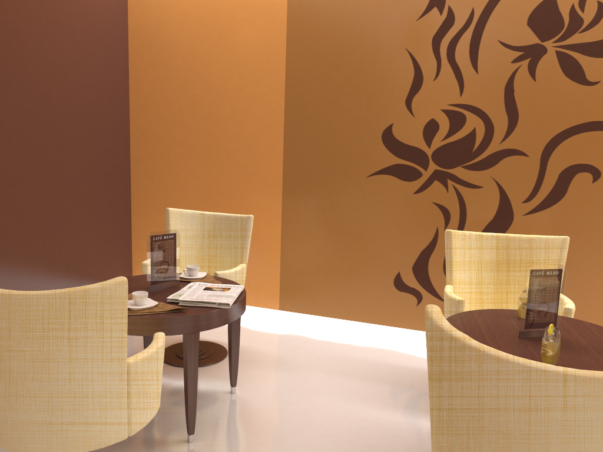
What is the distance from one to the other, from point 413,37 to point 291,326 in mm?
2466

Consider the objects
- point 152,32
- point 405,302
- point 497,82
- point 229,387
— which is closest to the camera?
point 229,387

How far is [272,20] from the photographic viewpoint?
13.7 feet

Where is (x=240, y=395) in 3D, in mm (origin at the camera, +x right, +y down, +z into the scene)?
(-368, 1026, 3153)

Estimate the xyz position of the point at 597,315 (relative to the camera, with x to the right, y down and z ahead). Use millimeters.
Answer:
(2068, 628, 3650)

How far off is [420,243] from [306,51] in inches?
69.0

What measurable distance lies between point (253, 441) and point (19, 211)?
92.8 inches

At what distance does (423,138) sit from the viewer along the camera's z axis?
12.8ft

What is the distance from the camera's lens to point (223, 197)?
454cm

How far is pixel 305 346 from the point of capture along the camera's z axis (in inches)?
156

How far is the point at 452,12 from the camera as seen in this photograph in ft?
12.2

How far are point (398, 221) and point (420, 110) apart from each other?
2.79ft

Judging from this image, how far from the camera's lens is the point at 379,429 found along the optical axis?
2826 mm

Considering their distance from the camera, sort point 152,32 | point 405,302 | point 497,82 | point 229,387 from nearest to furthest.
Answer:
1. point 229,387
2. point 497,82
3. point 405,302
4. point 152,32

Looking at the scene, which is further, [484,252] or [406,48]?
[406,48]

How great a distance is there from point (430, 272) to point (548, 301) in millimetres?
1657

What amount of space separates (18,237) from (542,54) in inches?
152

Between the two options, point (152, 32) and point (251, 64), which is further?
point (152, 32)

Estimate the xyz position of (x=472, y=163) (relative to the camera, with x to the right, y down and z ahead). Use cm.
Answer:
(124, -45, 380)

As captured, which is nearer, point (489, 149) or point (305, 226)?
point (489, 149)

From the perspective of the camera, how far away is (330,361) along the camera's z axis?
3708 mm

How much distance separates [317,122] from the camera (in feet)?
13.6

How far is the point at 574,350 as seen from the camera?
2.22m
